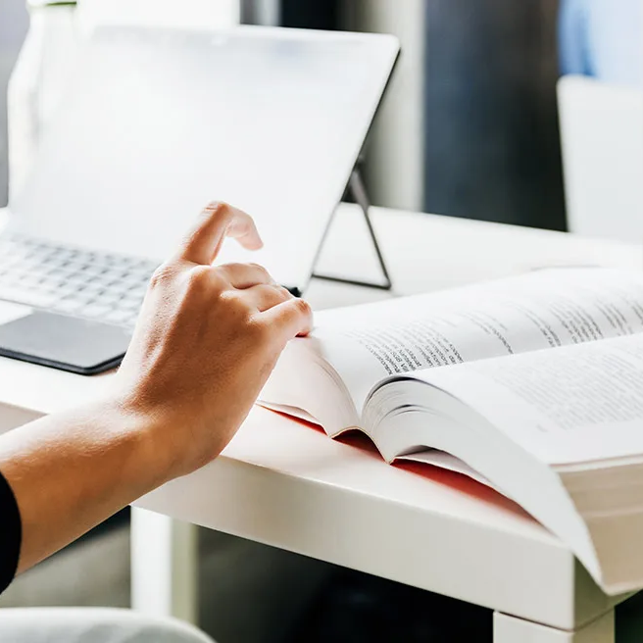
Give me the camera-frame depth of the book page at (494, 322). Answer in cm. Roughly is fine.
The book page at (494, 322) sits about 107 centimeters away.
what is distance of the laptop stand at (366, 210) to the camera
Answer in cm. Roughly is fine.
That's 136 centimeters.
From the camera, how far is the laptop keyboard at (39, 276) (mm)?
Maybe 1303 millimeters.
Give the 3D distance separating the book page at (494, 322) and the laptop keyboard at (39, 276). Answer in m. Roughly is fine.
My estimate is 0.37 meters.
